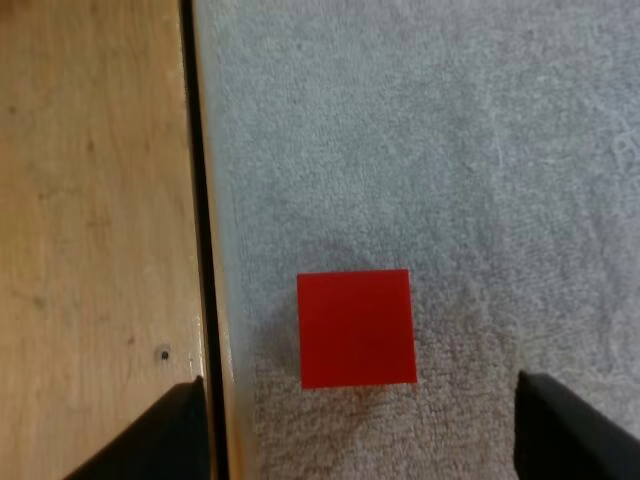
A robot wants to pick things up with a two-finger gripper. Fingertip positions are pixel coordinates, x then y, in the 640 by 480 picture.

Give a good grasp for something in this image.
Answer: [[273, 335], [429, 331]]

